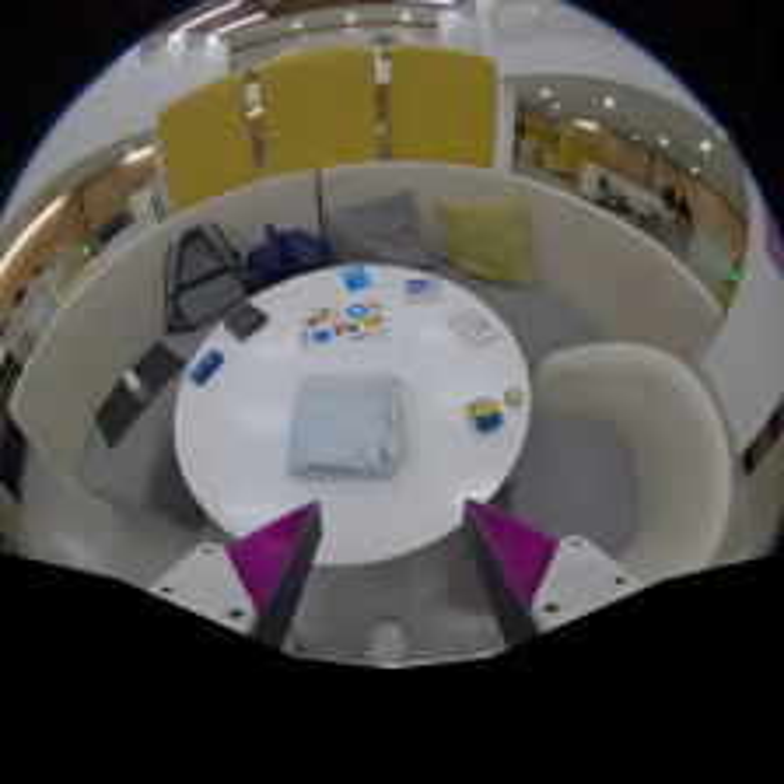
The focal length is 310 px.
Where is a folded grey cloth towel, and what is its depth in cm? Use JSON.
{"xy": [348, 428], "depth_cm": 51.4}
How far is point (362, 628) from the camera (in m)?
0.830
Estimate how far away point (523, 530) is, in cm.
11.8
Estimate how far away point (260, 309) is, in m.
0.801
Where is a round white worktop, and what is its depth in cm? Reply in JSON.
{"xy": [246, 439], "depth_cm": 54.6}
